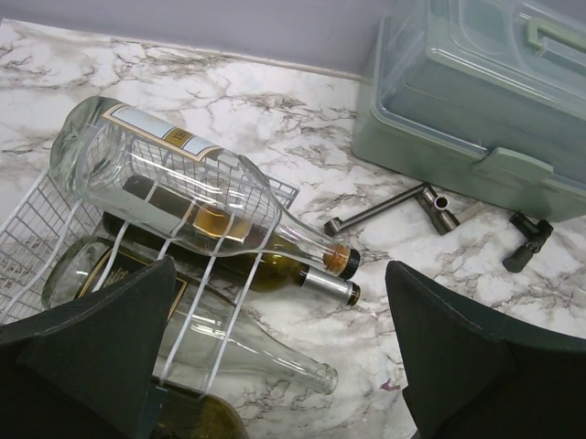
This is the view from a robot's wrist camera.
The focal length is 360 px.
The real-world width of the bottle at 108,142 is close to 9 cm.
The estimated length of the bottle at 108,142 is 25 cm.
Between the bottle at 108,142 and the dark label, the lens is nearest to the bottle.
